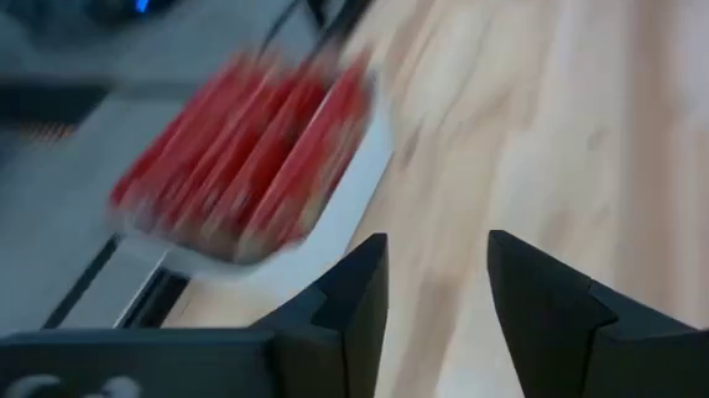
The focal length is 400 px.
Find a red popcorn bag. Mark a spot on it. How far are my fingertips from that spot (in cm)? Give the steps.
Where the fingertips would meet: at (436, 249), depth ≈ 11.0 cm
Red popcorn bag: at (290, 208), depth ≈ 24.6 cm
Forward = object depth − fingertip depth = 24.6 − 11.0 = 13.6 cm
Right of the fingertips ≈ -7.7 cm
Down from the fingertips ≈ -0.1 cm
Distance = √(forward² + right² + down²) = √(13.6² + (-7.7)² + (-0.1)²) = 15.6 cm
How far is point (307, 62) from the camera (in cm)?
31.2
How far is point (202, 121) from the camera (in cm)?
29.3
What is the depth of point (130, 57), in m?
2.505
